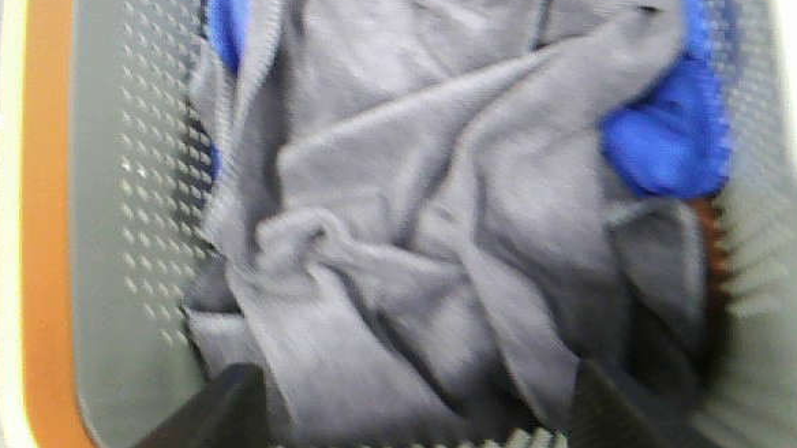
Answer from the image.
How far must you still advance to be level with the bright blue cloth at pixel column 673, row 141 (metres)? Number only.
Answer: 0.172
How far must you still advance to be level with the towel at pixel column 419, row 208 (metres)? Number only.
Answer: 0.183
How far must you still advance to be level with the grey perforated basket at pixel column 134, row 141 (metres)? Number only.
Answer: 0.183
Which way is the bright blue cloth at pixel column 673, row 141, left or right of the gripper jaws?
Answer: right
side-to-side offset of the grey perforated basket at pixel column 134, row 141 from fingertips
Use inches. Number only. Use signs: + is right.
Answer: -4.6
